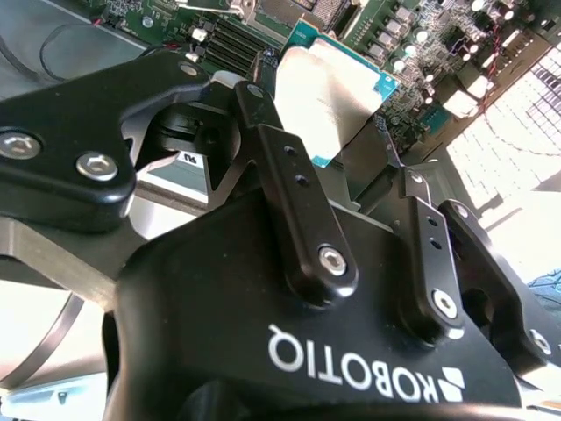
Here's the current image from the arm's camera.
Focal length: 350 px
From where the camera sits, does the spot at pixel column 416, row 223 lie nearer than the spot at pixel column 410, row 345? (Y/N)
Answer:
N.
The spot at pixel column 525, row 233 and the spot at pixel column 474, row 338: which of them is farther from the lens?
Answer:
The spot at pixel column 525, row 233.
Say how far the spot at pixel column 525, row 233 is from the spot at pixel column 474, row 338.
Answer:
20.3 centimeters.
I'd like to know the distance between the spot at pixel column 67, row 114 and the spot at pixel column 420, row 239.
Answer:
8.0 centimeters.
what is distance between the spot at pixel column 416, row 223 and the spot at pixel column 380, row 274
Answer:
2.1 centimeters.
